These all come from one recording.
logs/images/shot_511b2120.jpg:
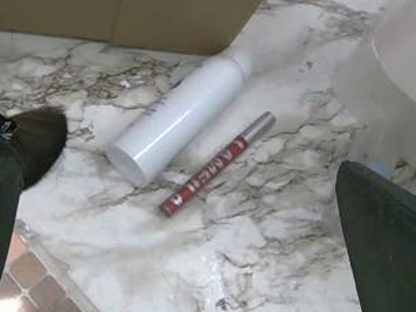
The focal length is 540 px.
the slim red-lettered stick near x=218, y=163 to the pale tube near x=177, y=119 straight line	2 inches
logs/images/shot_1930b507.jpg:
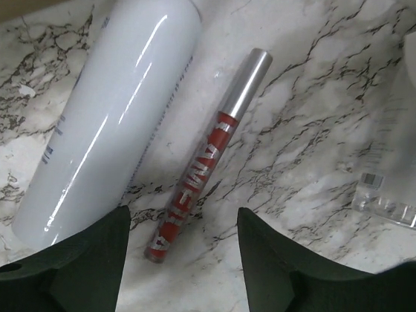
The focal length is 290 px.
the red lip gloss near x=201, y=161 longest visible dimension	5 inches
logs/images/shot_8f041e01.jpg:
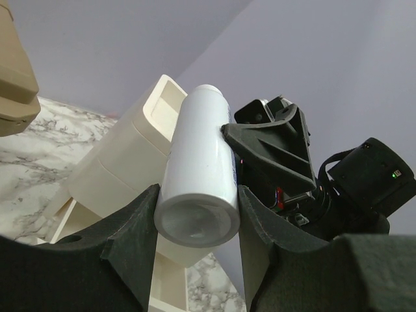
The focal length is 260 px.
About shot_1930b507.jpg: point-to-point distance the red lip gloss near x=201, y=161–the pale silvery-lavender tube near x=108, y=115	2 inches
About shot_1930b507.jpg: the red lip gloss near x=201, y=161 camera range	6 inches
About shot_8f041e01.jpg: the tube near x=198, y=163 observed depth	5 inches
